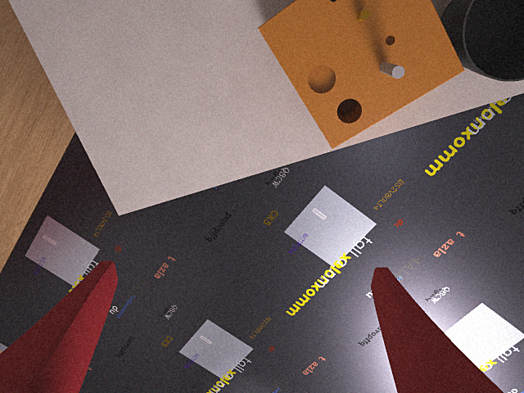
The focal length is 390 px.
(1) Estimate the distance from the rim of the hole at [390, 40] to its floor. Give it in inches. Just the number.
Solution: 0.2
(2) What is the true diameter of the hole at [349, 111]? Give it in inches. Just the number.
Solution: 0.7
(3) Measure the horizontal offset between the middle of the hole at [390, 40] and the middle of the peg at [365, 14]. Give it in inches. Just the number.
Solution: 1.0
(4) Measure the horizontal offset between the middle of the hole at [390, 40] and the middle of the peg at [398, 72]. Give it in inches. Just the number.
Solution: 0.7
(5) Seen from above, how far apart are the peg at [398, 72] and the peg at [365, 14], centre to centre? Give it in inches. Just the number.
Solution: 1.5
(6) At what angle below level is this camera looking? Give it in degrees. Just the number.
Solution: 67
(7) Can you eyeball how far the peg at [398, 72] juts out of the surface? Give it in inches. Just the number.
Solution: 1.8
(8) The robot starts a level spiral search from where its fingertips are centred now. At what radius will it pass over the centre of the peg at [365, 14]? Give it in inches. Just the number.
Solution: 3.8
